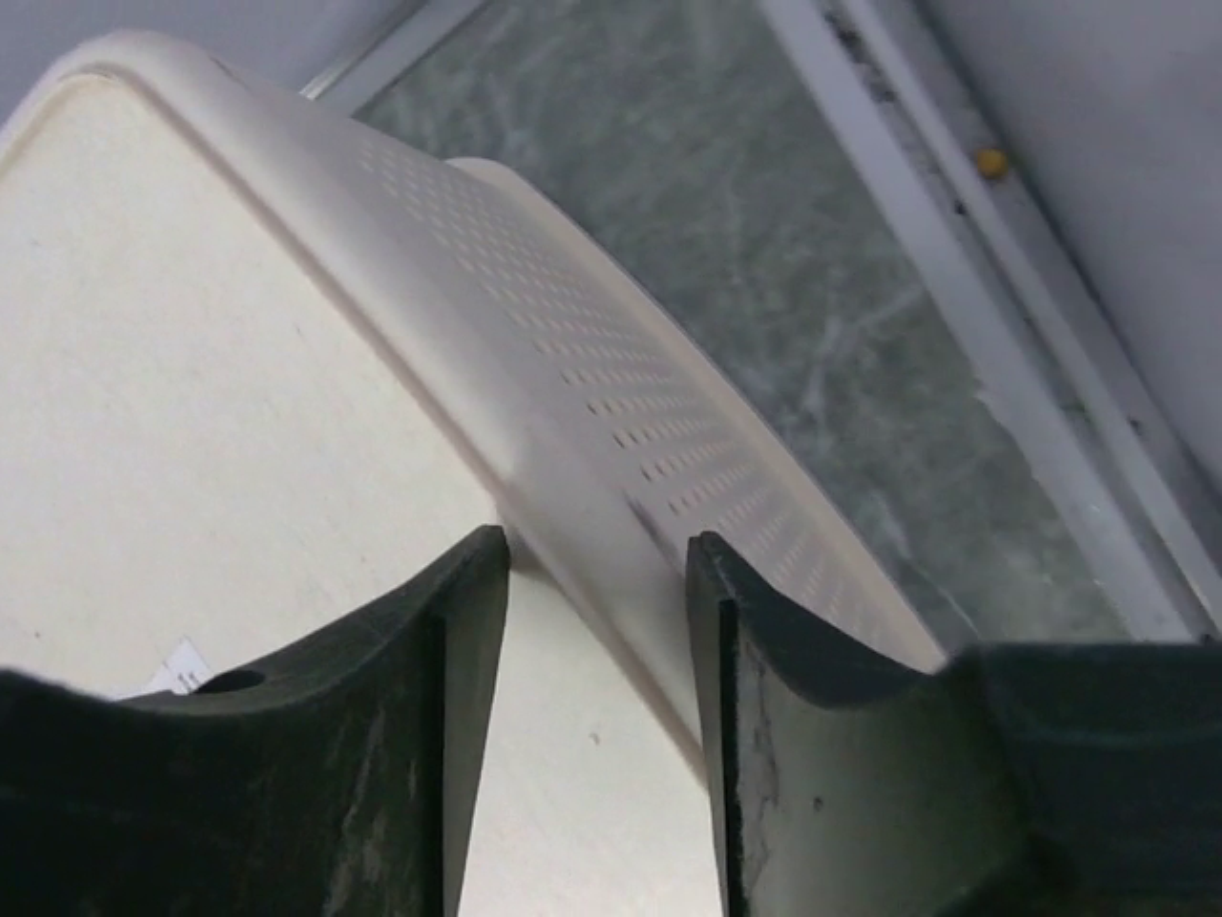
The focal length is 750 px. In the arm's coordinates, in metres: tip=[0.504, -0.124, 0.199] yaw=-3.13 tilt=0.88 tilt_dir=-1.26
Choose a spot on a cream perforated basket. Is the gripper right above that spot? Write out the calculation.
Cream perforated basket: pixel (308, 348)
Spot straight below the gripper: (609, 537)
Error right in the picture ≈ -0.061 m
Error up in the picture ≈ 0.038 m
Picture right, in the arm's axes = (cos(yaw), sin(yaw)) = (cos(-3.13), sin(-3.13)) = (-1.000, -0.012)
Picture up, in the arm's axes = (-sin(yaw), cos(yaw)) = (0.012, -1.000)
Move = error right × picture right + error up × picture up = -0.061 × (-1.000, -0.012) + 0.038 × (0.012, -1.000) = (0.061, -0.037) m
New position = tip + move = (0.504, -0.124) + (0.061, -0.037) = (0.565, -0.161) m
Length of the move = √(0.061² + (-0.037)²) = 0.071 m
Lined up (within 0.02 m)? 0.071 ≥ 0.02, so no
